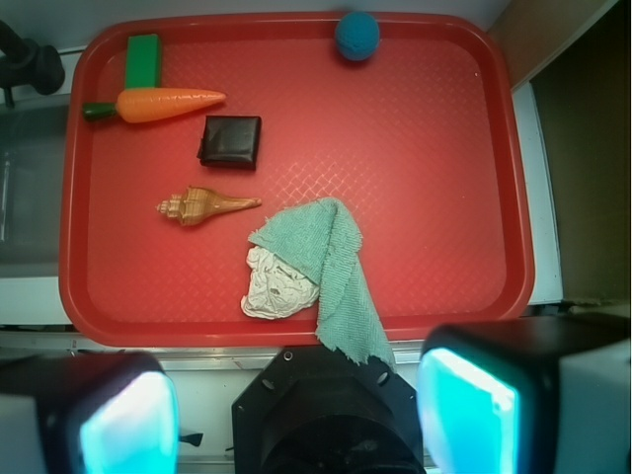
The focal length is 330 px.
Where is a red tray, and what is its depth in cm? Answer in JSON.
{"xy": [444, 197], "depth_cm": 28.3}
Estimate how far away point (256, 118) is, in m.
0.27
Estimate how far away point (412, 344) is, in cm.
27.0
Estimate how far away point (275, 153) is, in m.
0.28
